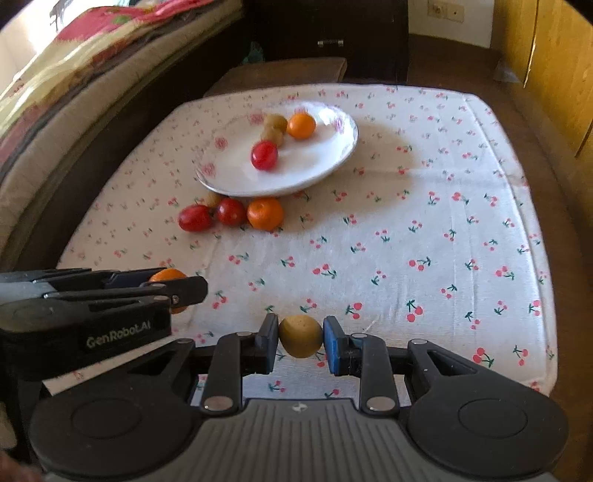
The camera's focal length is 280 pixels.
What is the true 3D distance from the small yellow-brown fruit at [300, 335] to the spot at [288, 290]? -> Around 0.094 m
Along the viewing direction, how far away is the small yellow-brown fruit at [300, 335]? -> Around 0.132 m
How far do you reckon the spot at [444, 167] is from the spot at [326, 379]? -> Around 0.247 m
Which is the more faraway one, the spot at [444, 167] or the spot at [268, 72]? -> The spot at [268, 72]
